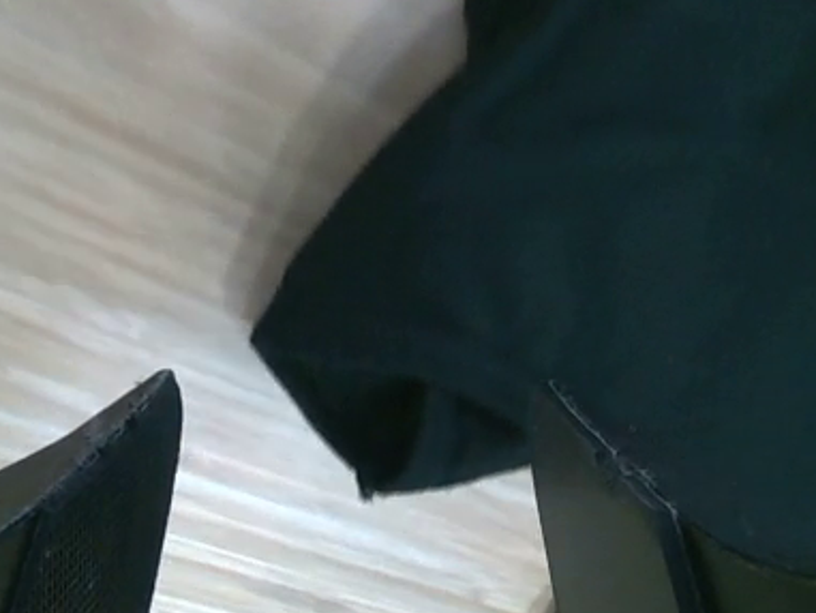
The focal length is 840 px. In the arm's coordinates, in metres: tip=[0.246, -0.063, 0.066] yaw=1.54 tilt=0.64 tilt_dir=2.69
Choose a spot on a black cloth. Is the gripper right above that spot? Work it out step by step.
Black cloth: at (727, 187)
Going straight down, the gripper lands at: (300, 308)
Error right in the image ≈ 0.115 m
Error up in the image ≈ 0.023 m
Image right, in the arm's axes = (cos(yaw), sin(yaw)) = (cos(1.54), sin(1.54)) = (0.031, 1.000)
Image up, in the arm's axes = (-sin(yaw), cos(yaw)) = (-1.000, 0.031)
Move = error right * image right + error up * image up = 0.115 * (0.031, 1.000) + 0.023 * (-1.000, 0.031) = (-0.019, 0.116) m
New position = tip + move = (0.246, -0.063) + (-0.019, 0.116) = (0.227, 0.053) m
Distance to move = sqrt((-0.019)^2 + 0.116^2) = 0.118 m
Lined up (within 0.02 m)? 0.118 >= 0.02, so no
